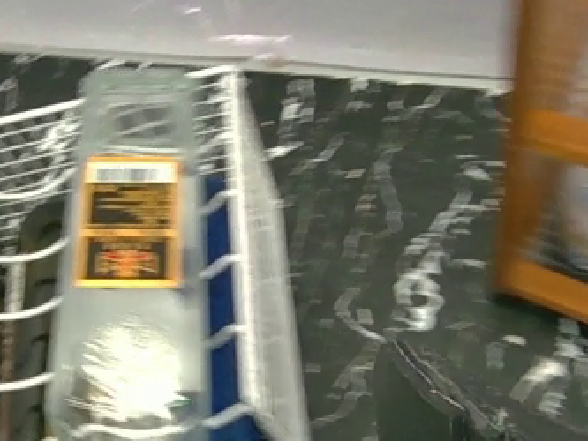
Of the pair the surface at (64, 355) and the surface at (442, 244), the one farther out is the surface at (442, 244).
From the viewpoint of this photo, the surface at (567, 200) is 44.2 centimeters away.
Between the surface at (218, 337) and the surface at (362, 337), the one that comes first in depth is the surface at (218, 337).
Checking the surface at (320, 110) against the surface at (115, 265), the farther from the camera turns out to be the surface at (320, 110).
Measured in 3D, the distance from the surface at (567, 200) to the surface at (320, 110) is 22.0 centimeters.
